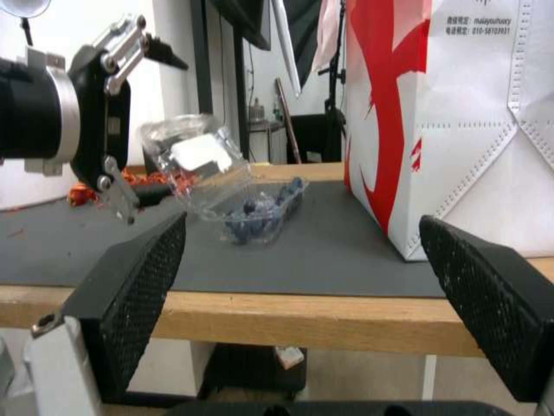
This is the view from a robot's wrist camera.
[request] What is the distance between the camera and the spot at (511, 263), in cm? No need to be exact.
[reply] 8 cm
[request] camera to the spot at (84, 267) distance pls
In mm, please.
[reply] 305 mm
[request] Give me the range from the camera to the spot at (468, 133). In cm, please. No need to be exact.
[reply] 24 cm
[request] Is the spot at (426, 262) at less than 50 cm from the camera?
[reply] Yep
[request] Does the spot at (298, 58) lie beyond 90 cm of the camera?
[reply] Yep
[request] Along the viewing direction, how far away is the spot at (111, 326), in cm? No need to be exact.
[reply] 7 cm
